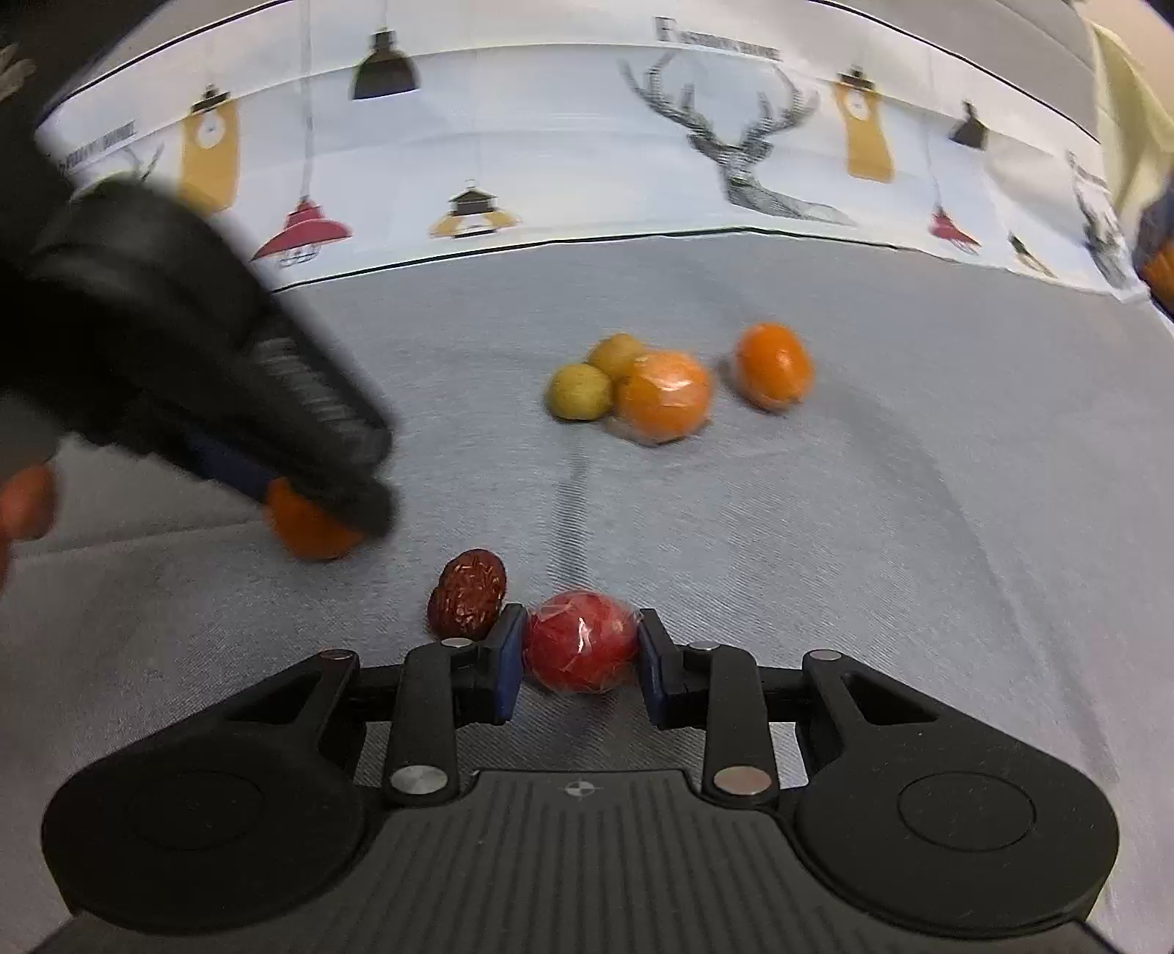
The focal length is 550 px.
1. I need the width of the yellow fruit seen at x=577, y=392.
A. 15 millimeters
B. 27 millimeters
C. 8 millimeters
B. 27 millimeters
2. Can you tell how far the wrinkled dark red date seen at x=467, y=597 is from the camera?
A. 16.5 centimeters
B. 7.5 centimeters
A. 16.5 centimeters
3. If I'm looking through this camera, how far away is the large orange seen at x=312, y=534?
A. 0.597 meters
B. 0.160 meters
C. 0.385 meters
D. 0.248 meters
B. 0.160 meters
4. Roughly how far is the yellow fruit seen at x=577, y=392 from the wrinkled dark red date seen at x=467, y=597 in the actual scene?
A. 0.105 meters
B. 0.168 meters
A. 0.105 meters
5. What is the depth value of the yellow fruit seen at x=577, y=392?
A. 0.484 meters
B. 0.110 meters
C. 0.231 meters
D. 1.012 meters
C. 0.231 meters
